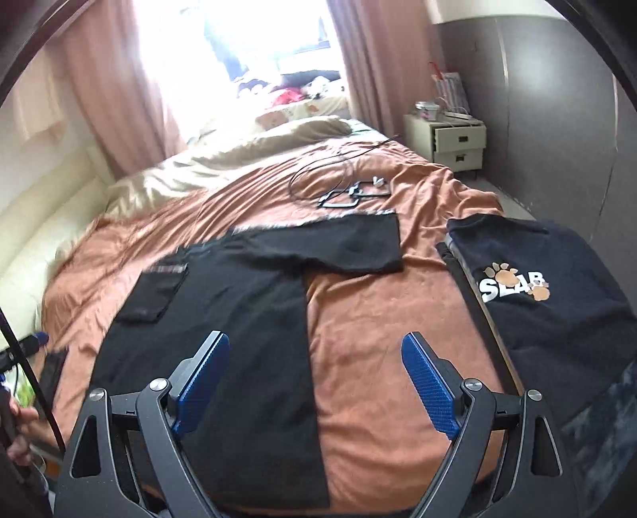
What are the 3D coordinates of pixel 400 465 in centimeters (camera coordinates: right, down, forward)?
(9.7, 23.1, 20.8)

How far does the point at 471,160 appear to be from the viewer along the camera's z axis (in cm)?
128.1

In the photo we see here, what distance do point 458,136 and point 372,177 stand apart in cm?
92.6

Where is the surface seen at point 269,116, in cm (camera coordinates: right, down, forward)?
(-34.4, -107.3, 150.8)

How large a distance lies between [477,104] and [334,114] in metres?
1.014

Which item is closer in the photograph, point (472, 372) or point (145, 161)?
point (472, 372)

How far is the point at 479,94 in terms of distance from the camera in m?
1.035

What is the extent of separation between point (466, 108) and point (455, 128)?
12.77 inches

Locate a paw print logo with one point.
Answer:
(537, 295)

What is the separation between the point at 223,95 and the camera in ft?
4.942

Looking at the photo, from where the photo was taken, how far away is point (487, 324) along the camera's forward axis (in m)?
0.286

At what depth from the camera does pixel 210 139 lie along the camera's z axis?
4.933ft

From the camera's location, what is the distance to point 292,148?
3.865 ft

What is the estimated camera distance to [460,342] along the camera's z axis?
30.1 centimetres

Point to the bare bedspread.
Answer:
(378, 338)

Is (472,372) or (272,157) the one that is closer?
(472,372)

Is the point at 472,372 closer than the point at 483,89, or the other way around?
the point at 472,372

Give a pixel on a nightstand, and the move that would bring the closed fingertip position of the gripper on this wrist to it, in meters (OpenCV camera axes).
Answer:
(458,139), offset (0.853, -0.814, 1.057)

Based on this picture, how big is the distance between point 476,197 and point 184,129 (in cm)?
169.6

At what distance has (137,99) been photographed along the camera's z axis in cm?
107.0
